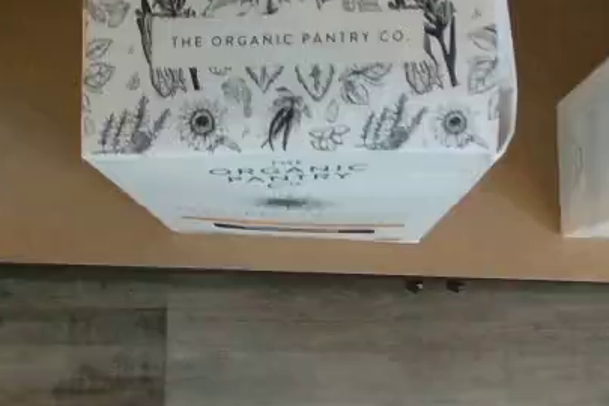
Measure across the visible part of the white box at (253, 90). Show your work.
True size ≈ 12.2 cm
Edge pixels: (84, 86), (515, 97)
Apparent size = sqrt((515 - 84)^2 + (97 - 86)^2) = 431 px
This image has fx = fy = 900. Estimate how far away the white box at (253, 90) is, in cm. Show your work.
Distance from the camera = focal length * true size / apparent size = 900 * 12.2 / 431 = 25.5 cm
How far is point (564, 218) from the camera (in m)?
0.423
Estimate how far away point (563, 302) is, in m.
0.496
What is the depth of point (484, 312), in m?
0.497
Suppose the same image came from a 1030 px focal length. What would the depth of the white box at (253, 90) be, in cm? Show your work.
Distance from the camera = focal length * true size / apparent size = 1030 * 12.2 / 431 = 29.2 cm
